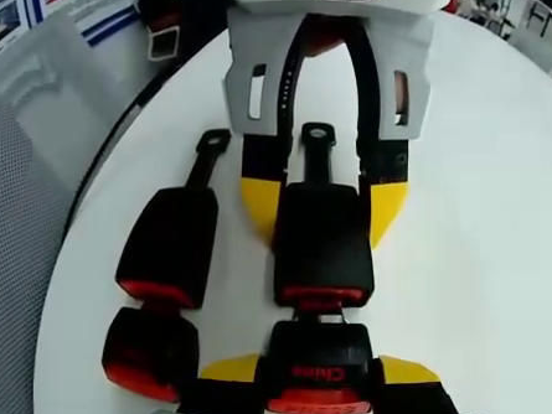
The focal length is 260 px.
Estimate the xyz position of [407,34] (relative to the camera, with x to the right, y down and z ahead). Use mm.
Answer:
(60, -87, 96)

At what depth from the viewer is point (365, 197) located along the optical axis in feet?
0.48

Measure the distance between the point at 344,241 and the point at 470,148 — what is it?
20.6cm

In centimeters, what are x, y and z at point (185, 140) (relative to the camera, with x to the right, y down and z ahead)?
(-8.9, -6.5, 24.3)

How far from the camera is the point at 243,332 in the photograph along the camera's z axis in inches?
5.49

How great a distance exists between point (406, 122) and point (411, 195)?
0.08m

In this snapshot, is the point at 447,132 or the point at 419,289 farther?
the point at 447,132

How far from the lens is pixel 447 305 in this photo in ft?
0.44

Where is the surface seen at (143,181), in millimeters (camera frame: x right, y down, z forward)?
(-120, -25, 216)

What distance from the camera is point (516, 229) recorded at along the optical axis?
0.528 ft

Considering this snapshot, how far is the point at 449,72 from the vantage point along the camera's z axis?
341 mm

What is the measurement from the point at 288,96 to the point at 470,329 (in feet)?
0.59

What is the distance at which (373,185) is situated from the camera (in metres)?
0.14

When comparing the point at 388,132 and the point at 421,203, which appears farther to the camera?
the point at 421,203

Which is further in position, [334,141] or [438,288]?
[334,141]

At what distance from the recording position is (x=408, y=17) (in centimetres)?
9.0

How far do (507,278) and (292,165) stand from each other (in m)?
0.20

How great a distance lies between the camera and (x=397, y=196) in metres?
0.14

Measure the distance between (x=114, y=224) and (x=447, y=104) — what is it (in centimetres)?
39.1

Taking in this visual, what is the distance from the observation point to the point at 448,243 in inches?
6.35

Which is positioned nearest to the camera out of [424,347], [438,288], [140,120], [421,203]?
[424,347]

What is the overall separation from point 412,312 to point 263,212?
11.0cm

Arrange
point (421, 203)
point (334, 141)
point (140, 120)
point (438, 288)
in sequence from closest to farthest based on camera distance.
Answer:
point (438, 288) → point (421, 203) → point (334, 141) → point (140, 120)
